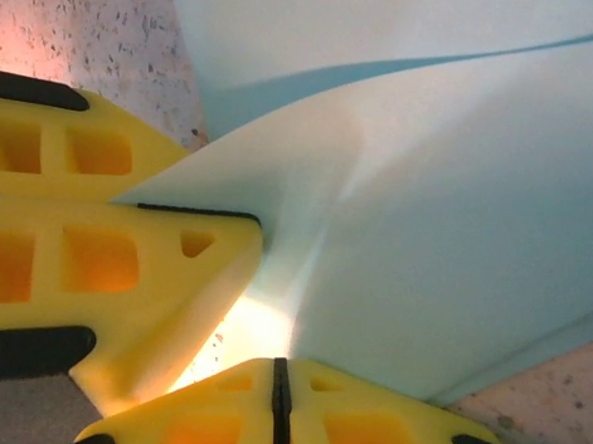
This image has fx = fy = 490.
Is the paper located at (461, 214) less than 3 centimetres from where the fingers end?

No.

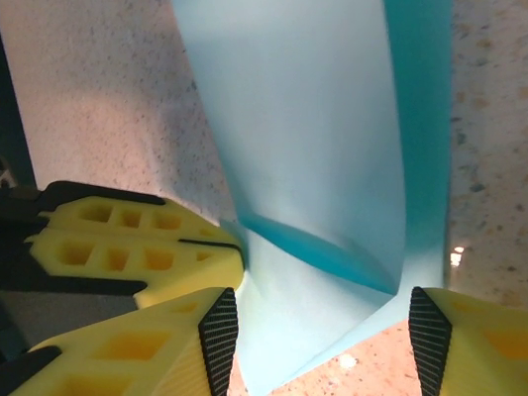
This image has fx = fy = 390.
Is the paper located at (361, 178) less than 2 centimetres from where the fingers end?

No.

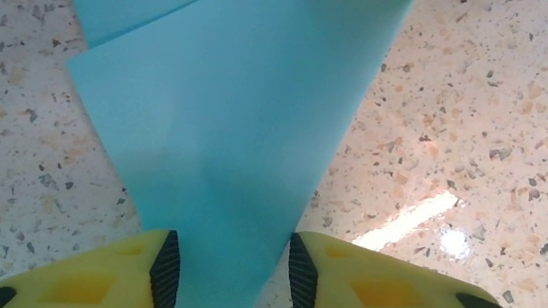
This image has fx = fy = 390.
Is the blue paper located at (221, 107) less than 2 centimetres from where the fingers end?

No.

